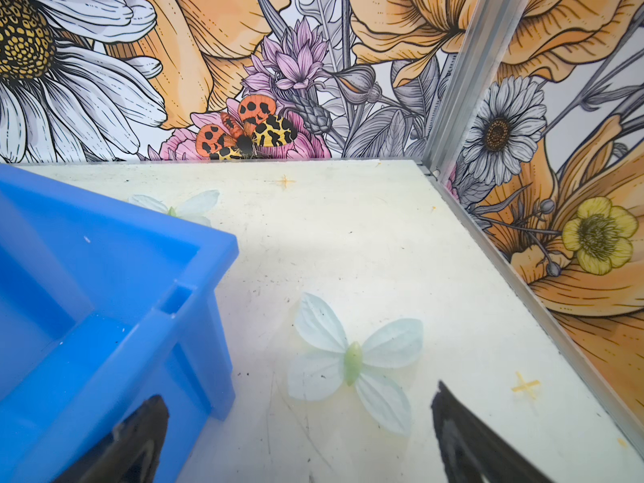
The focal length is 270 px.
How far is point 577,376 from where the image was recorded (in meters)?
0.216

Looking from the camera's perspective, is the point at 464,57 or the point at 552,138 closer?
the point at 552,138

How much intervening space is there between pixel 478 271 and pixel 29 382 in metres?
0.370

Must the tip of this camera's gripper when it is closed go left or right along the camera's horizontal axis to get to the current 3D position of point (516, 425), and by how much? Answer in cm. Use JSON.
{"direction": "right", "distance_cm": 13.7}

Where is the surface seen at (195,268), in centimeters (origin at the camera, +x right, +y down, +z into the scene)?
(-4.9, 1.0, 10.1)

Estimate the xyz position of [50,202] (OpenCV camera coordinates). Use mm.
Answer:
(-135, -18, 124)

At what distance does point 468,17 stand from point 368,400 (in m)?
0.429

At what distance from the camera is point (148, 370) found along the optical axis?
7.7 cm

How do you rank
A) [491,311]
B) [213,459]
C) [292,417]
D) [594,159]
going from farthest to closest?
[594,159]
[491,311]
[292,417]
[213,459]

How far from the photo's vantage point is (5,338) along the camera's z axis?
5.67 inches

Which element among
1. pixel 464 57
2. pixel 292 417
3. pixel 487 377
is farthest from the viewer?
pixel 464 57

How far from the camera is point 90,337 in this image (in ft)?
0.596

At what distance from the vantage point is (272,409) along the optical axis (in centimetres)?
17.2

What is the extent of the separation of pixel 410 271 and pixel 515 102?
0.243 metres

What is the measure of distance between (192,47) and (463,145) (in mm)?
397

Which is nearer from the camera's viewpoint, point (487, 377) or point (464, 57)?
point (487, 377)

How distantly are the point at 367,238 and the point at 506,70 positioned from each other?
0.266 m

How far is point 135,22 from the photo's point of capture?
0.305 meters

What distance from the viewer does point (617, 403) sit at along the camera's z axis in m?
0.205

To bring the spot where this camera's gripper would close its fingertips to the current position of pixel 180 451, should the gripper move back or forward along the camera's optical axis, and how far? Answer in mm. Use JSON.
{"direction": "forward", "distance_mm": 44}

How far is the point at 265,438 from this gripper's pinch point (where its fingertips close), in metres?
0.094

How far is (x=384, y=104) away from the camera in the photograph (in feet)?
1.365

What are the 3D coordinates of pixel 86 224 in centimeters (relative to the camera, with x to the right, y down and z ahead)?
(-11.7, -0.8, 12.6)

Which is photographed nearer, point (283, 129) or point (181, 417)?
point (181, 417)

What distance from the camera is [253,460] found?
0.152 metres

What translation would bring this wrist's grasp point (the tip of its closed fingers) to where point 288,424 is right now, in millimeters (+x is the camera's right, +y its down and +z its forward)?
(-13, 55, 75)

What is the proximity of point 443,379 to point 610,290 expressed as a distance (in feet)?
0.624
